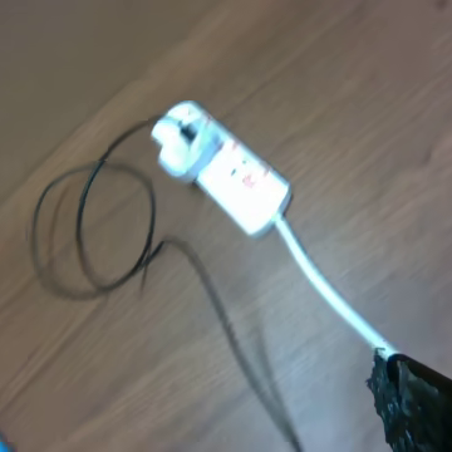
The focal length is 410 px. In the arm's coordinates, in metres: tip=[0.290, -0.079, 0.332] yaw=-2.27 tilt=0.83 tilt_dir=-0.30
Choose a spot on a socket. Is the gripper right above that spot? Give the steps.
Socket: at (241, 186)
Going straight down, the gripper lands at: (323, 363)
Error right in the picture: about -0.068 m
Error up in the picture: about 0.191 m
Picture right, in the arm's axes = (cos(yaw), sin(yaw)) = (cos(-2.27), sin(-2.27)) = (-0.644, -0.765)
Picture up, in the arm's axes = (-sin(yaw), cos(yaw)) = (0.765, -0.644)
Move = error right * picture right + error up * picture up = -0.068 * (-0.644, -0.765) + 0.191 * (0.765, -0.644) = (0.190, -0.071) m
Target = tip + move = (0.290, -0.079) + (0.190, -0.071) = (0.480, -0.150) m
Distance to move = sqrt(0.190^2 + (-0.071)^2) = 0.203 m
Lined up (within 0.02 m)? 0.203 >= 0.02, so no
